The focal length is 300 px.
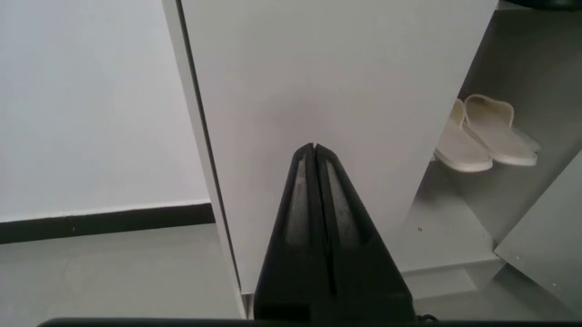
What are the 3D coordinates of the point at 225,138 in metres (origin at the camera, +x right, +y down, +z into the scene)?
(-0.057, -0.027, 0.263)

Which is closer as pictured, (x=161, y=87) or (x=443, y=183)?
(x=161, y=87)

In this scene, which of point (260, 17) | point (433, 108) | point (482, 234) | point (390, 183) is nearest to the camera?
point (260, 17)

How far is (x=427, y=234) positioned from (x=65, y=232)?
83.1cm

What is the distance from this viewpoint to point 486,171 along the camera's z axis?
576 millimetres

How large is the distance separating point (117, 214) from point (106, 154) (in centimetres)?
17.6

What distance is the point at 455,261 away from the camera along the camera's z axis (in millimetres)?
549

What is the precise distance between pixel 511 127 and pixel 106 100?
0.702 meters

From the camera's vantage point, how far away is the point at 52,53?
0.470 meters

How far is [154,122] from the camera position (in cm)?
57.3

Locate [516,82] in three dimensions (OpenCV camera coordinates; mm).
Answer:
(382, -146, 494)

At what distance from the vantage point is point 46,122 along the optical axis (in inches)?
21.43

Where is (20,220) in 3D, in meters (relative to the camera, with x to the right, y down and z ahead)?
(-0.622, 0.119, 0.687)

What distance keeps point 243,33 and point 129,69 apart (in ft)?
1.260

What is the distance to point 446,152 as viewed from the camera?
41.9 cm

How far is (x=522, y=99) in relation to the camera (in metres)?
0.487

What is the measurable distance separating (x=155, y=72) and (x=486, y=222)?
685mm

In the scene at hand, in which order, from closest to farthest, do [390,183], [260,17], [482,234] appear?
[260,17] < [390,183] < [482,234]

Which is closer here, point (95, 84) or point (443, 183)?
point (95, 84)

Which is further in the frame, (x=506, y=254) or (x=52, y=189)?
(x=52, y=189)

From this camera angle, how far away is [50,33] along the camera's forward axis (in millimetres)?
452

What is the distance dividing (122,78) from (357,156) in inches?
17.07

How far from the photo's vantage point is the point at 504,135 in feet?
1.470
